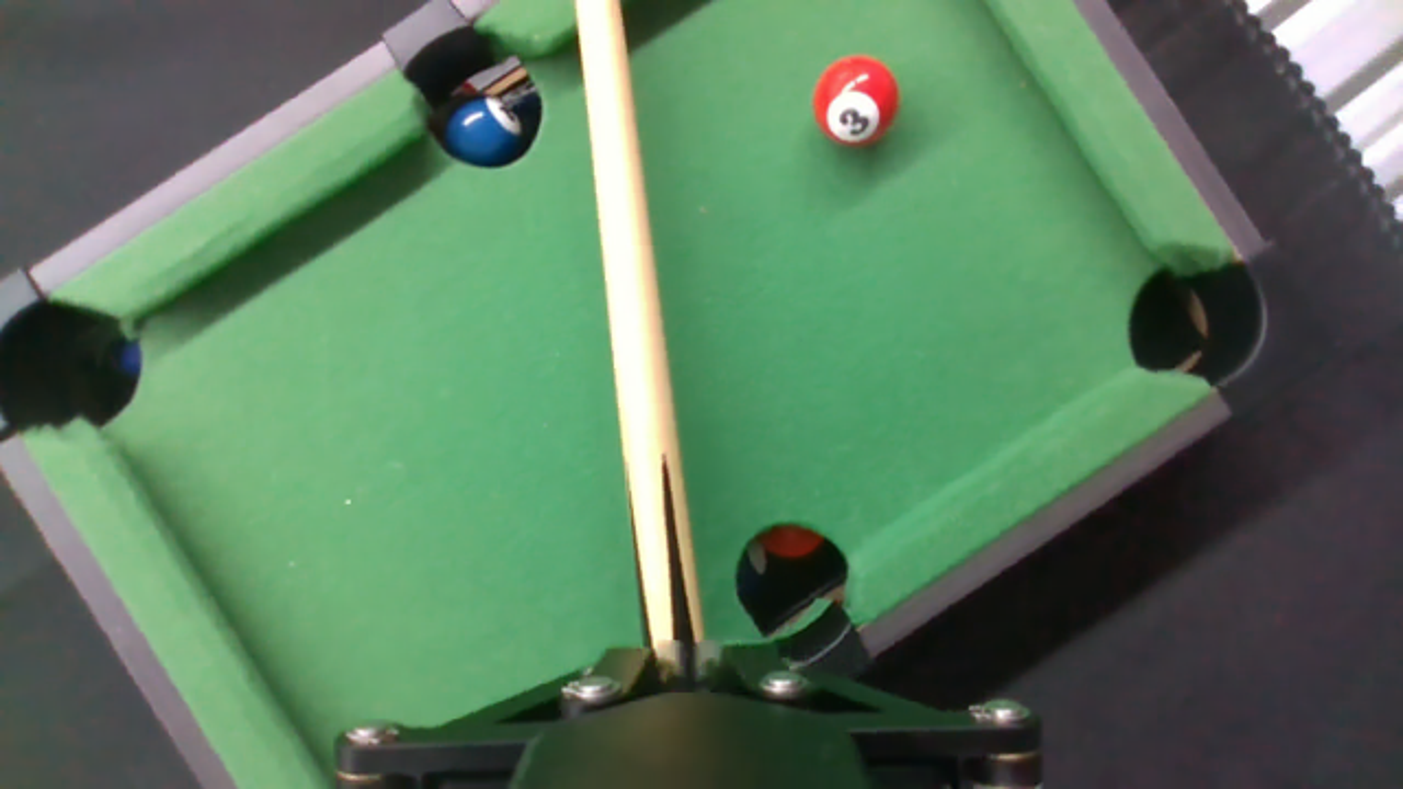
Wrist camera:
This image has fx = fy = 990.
the blue ball at (485, 141) span across = 21 millimetres
grip width for the pool ball at (856, 90) = 24 millimetres
